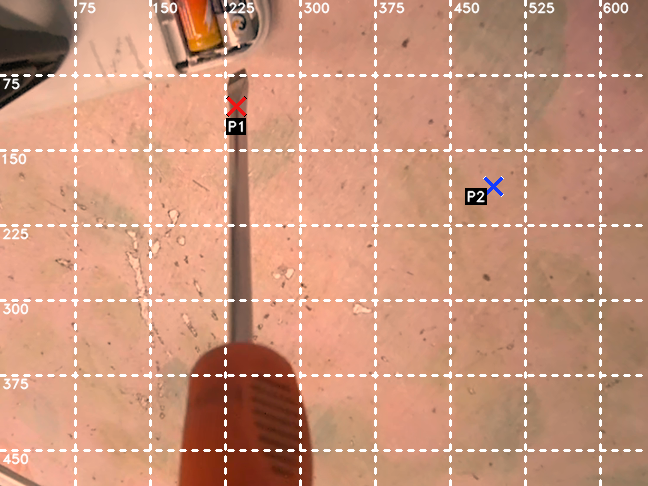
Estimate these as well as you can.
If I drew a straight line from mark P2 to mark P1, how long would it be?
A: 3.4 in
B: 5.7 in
A
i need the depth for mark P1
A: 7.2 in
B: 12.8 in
A
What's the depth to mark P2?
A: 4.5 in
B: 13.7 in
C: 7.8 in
C
